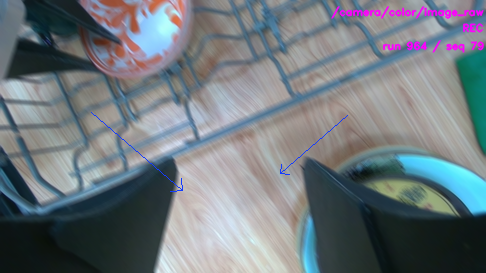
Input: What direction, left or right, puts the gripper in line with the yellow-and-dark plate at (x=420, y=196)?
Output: Right
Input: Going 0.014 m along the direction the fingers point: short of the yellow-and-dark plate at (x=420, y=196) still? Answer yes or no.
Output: Yes
